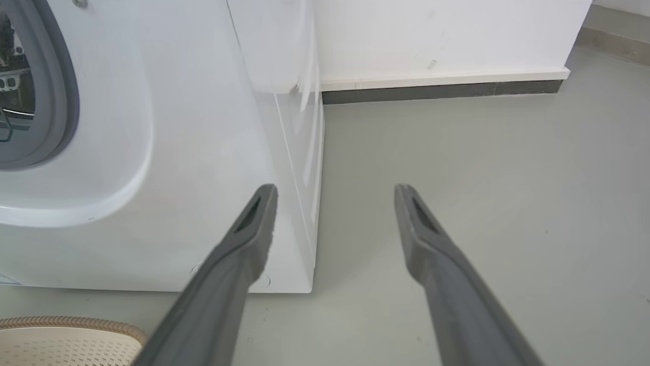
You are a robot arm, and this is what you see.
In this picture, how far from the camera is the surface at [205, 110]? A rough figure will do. 22 centimeters
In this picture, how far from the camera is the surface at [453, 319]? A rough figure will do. 7 centimeters
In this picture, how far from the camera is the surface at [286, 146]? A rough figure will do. 32 centimeters
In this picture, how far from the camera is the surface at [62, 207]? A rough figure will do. 35 centimeters
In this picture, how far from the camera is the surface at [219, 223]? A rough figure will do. 34 centimeters
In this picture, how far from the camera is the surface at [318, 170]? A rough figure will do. 63 centimeters
